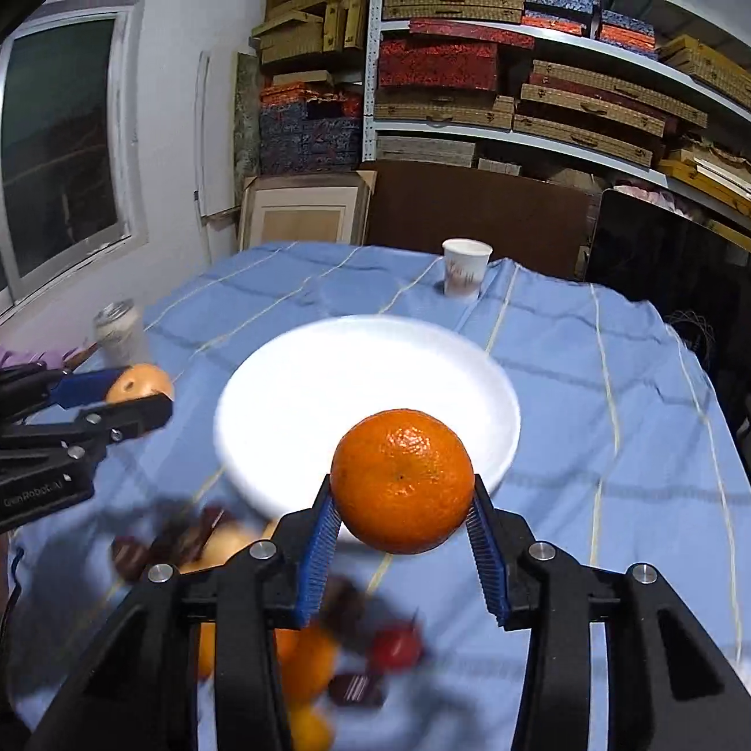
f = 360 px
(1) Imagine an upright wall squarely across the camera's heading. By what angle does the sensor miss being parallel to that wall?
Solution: 38°
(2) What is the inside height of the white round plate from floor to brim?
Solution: 3.0 cm
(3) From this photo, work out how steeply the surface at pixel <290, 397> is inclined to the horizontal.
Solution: 7°
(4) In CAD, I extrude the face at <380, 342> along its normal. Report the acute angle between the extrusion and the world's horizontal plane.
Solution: 58°
